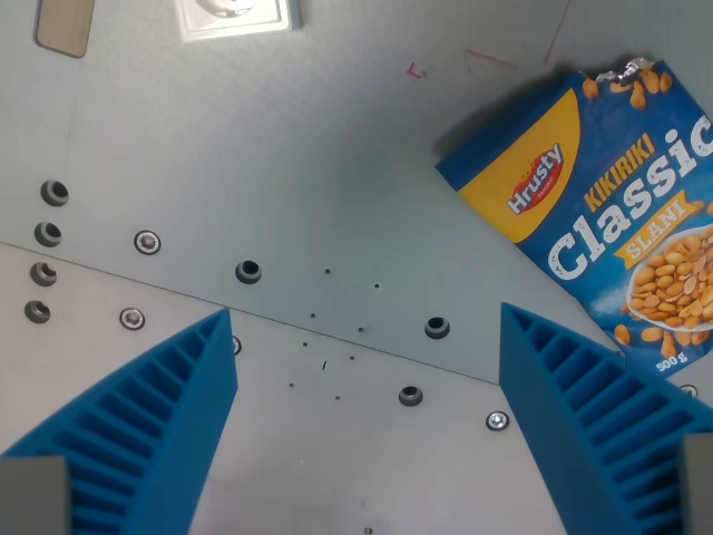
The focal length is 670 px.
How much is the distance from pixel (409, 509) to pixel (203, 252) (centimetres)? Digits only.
27.7
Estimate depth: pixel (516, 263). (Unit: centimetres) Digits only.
47.2
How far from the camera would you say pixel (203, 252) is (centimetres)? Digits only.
46.6
